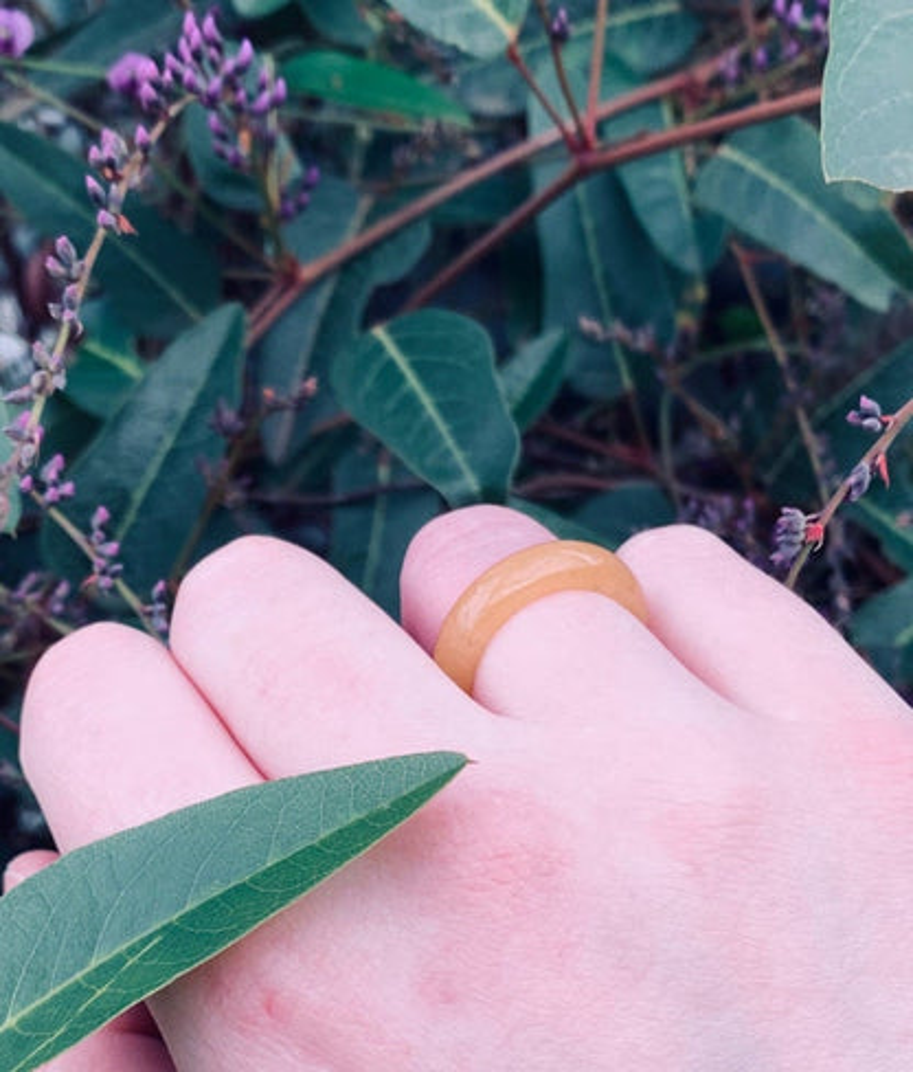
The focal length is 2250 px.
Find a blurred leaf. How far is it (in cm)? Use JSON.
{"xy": [156, 453], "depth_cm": 30.2}
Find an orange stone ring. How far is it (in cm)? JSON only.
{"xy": [523, 592], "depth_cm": 24.4}
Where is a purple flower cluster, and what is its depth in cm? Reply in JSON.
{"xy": [220, 97], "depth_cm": 28.8}
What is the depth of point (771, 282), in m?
0.39
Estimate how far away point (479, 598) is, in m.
0.24
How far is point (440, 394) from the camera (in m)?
0.30
